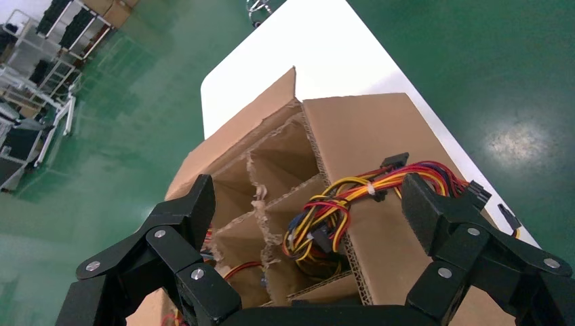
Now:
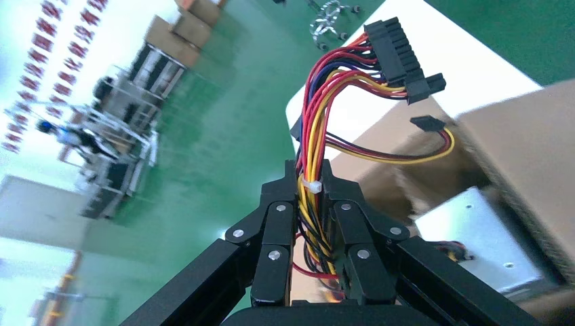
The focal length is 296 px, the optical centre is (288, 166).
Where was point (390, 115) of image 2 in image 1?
[262, 97]
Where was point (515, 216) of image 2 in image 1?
hidden
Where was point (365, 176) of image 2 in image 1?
[223, 158]
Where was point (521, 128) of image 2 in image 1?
[354, 119]
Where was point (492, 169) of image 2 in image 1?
[320, 157]
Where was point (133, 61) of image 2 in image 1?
[46, 10]
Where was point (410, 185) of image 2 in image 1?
[261, 169]
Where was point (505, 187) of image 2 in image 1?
[326, 176]
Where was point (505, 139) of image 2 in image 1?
[337, 128]
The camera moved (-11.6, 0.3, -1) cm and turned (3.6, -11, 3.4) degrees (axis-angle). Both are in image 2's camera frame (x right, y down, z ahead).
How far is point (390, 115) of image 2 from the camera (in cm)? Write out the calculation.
Match in image 1: (262, 97)
Lens distortion: small
With the camera's turn undone = (262, 97) rotated by (-3.6, 11, -3.4) degrees = (315, 116)
Shift in x = 315 - 390 = -75 px
Pixels from centre = 315 - 288 = 27 px
Depth = (focal length · move right - pixels from centre · move ahead) / shift = (296 · (-11.6) - 27 · (-1)) / (-75) = (-3433.6 - (-27)) / (-75) = -3406.6 / (-75) = 45.4 cm
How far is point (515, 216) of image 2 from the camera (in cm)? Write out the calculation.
Match in image 1: hidden, so can't triangulate
Depth by eye ≈ 28.2 cm
